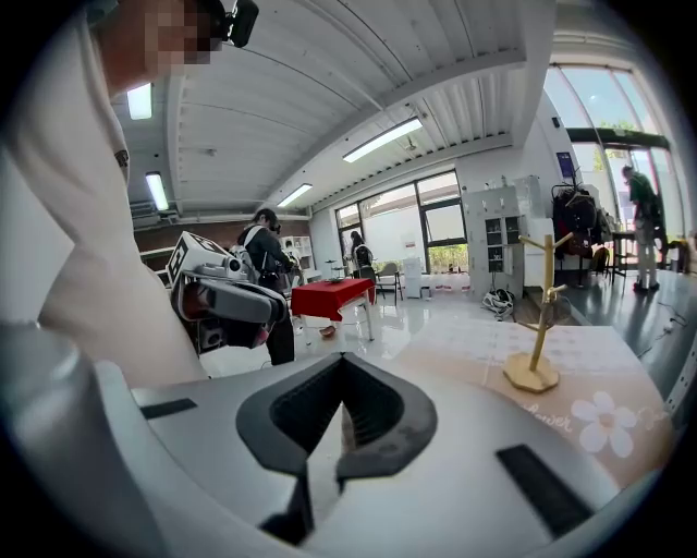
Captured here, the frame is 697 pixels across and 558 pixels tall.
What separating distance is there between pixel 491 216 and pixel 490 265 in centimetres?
79.2

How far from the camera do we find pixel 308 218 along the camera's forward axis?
17.285 feet

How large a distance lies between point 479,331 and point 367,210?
14.512ft

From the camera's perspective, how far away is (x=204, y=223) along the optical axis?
3317mm

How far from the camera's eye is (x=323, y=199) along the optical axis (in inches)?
191.41

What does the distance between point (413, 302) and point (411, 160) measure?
2997 millimetres

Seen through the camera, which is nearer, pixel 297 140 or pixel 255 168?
pixel 297 140

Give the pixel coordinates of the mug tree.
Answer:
(537, 326)

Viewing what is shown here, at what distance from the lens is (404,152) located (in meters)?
2.68

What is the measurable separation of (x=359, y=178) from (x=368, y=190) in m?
0.40

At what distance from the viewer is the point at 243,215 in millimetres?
3894

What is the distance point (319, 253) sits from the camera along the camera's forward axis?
5.52m

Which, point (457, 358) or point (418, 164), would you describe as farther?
point (418, 164)

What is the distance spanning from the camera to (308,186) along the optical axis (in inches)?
117.34

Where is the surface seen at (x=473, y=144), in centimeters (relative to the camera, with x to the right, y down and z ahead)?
(233.5, -242.0, 209.5)

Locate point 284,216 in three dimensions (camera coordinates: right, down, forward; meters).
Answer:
(-1.854, -1.802, 4.667)

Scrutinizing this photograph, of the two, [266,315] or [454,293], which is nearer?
[266,315]

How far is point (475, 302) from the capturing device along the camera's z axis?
2392mm
